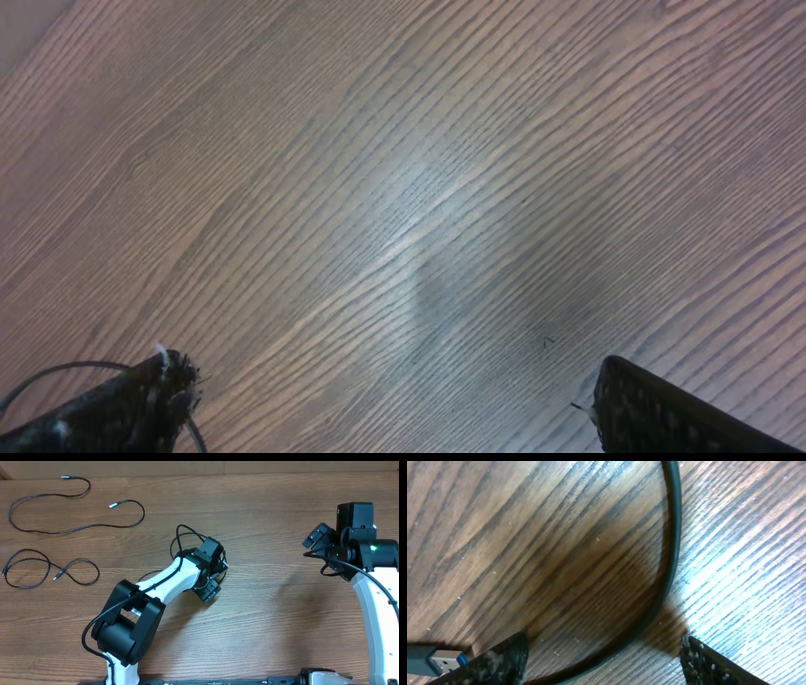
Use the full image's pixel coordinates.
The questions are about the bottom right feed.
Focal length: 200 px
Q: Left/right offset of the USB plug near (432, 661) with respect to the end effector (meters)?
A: 0.081m to the left.
